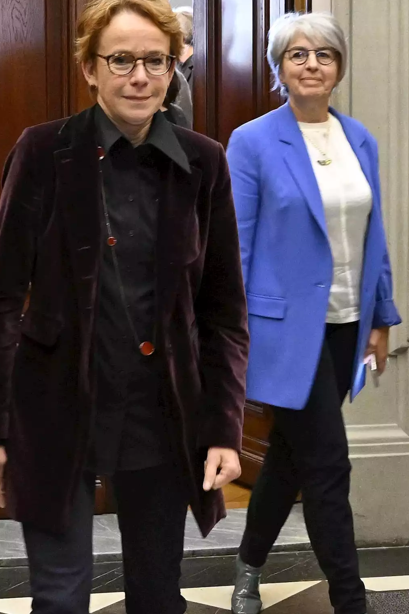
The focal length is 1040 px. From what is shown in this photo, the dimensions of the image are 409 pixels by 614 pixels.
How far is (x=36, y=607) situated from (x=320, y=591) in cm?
172

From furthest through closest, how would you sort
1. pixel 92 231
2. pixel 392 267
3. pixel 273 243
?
1. pixel 392 267
2. pixel 273 243
3. pixel 92 231

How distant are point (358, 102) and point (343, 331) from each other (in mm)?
1220

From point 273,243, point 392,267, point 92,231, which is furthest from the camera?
point 392,267

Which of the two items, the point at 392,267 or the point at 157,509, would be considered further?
the point at 392,267

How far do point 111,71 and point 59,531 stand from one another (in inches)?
30.9

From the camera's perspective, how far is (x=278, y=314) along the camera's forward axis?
2706 millimetres

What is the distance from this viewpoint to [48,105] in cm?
396

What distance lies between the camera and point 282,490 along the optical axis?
2878 millimetres

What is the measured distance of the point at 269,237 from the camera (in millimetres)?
2725

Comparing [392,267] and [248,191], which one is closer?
[248,191]

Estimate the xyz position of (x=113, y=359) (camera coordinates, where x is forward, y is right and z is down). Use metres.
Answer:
(1.78, -0.15, 0.09)

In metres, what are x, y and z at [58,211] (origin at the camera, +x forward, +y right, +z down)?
(1.76, -0.25, -0.16)

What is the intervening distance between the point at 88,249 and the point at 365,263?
1.17 metres

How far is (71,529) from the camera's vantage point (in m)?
1.77

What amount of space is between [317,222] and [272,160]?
21 cm

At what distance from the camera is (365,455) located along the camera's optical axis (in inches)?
146

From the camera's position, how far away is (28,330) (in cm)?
178

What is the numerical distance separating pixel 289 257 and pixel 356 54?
125 cm

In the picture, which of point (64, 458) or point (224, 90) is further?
point (224, 90)

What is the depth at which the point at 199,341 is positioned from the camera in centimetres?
195

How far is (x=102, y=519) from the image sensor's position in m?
4.01

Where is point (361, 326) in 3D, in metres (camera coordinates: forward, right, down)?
(2.74, 0.41, 0.05)
